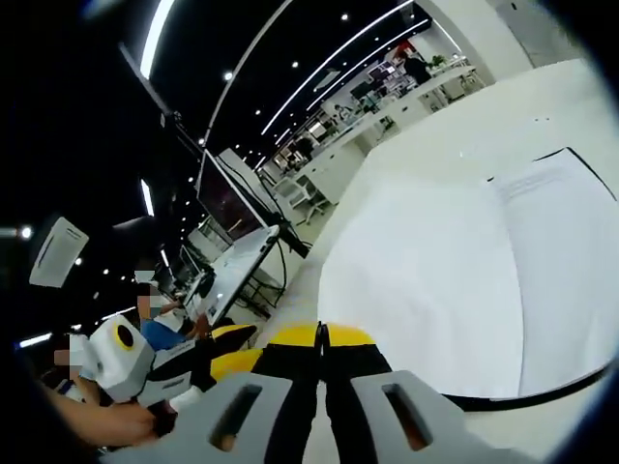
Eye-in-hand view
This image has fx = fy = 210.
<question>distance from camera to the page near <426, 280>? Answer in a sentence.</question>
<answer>The estimated depth of the page near <426, 280> from the camera is 9 inches.</answer>
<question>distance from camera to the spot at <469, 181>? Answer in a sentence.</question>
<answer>The estimated depth of the spot at <469, 181> from the camera is 11 inches.</answer>
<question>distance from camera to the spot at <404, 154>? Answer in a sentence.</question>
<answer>The estimated depth of the spot at <404, 154> from the camera is 24 inches.</answer>
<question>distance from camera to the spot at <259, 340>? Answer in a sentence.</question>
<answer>The estimated depth of the spot at <259, 340> from the camera is 16 inches.</answer>
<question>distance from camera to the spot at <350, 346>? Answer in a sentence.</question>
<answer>The estimated depth of the spot at <350, 346> from the camera is 3 inches.</answer>
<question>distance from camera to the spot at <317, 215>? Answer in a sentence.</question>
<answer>The estimated depth of the spot at <317, 215> from the camera is 135 inches.</answer>
